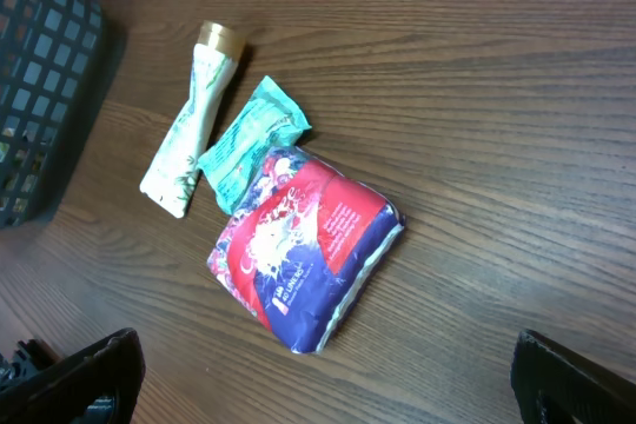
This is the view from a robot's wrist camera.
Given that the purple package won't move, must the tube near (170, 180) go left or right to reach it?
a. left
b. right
b. right
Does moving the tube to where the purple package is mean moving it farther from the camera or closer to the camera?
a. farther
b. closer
b. closer
